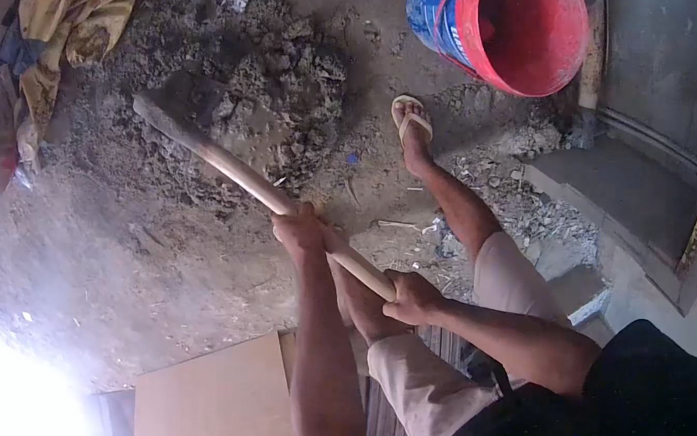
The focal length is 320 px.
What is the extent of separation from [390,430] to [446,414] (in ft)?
2.60

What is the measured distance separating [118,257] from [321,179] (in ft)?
2.56

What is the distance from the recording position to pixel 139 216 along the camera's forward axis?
0.88 meters

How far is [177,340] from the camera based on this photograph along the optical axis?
1.17m

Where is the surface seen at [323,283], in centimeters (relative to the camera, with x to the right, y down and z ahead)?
(-3.6, 9.3, 44.9)

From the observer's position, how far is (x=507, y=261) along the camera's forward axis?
56.2 cm

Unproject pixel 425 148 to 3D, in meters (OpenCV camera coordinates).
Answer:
(0.218, -0.200, 0.879)

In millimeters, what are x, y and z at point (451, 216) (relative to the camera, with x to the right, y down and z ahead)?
(251, -5, 749)

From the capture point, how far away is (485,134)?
0.98 metres

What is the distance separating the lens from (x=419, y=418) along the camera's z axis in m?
0.54

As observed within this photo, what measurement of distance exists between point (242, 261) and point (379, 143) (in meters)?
0.60

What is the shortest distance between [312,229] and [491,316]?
1.005 ft

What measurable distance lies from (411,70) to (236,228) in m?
0.72

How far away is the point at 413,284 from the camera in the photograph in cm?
53.1

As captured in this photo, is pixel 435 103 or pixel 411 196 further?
pixel 411 196

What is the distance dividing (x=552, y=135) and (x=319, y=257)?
3.309 ft

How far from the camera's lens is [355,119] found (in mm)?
894

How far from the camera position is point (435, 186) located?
0.81m

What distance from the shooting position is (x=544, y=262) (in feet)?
4.71

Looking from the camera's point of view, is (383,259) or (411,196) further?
(383,259)

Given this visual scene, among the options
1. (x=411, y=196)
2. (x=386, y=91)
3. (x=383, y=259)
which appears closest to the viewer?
(x=386, y=91)

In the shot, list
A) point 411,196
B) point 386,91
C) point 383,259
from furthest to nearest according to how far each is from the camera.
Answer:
point 383,259, point 411,196, point 386,91
